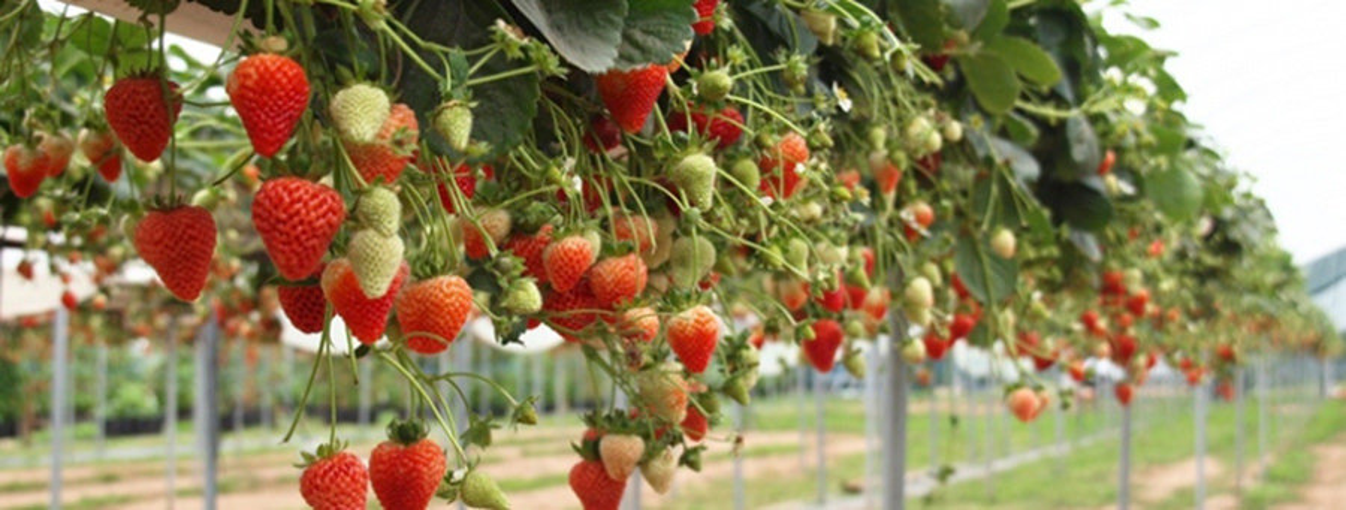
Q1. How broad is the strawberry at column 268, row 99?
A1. approx. 3.4 cm

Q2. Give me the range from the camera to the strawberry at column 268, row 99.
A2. approx. 84.6 cm

